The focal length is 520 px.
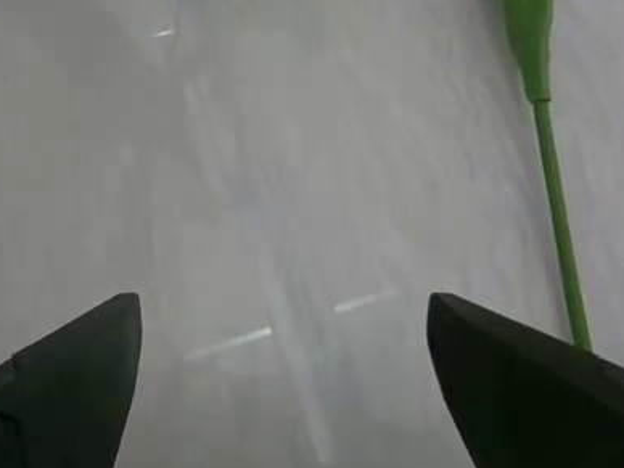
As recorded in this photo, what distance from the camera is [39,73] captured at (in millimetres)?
174

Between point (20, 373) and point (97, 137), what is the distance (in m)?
0.122

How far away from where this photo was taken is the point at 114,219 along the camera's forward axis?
16.0 centimetres

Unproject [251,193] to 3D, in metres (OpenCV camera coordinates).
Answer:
(-0.020, -0.013, 0.170)

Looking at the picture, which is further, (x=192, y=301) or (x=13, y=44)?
(x=13, y=44)

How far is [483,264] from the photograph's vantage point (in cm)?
17.3

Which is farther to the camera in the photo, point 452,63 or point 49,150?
point 452,63

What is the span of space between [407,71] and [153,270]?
0.380 feet

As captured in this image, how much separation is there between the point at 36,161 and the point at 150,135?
3.9cm

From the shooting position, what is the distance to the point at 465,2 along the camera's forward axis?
8.24 inches

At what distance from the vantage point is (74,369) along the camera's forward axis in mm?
68

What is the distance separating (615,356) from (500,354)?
10.3cm

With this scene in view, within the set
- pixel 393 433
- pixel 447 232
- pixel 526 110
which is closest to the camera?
pixel 393 433

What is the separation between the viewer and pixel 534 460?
7.9cm

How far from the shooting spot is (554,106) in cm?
19.7

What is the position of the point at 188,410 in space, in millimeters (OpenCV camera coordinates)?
(-35, 50, 144)

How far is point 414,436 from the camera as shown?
152 millimetres

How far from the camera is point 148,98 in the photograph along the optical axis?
177mm

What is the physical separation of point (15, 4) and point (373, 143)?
0.479ft

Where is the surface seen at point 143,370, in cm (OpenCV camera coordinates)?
(-4.9, 4.0, 14.6)

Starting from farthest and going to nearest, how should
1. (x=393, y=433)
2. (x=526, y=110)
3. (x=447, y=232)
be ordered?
(x=526, y=110), (x=447, y=232), (x=393, y=433)

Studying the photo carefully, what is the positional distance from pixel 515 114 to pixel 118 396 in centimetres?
16.5

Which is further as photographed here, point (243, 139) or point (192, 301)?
point (243, 139)
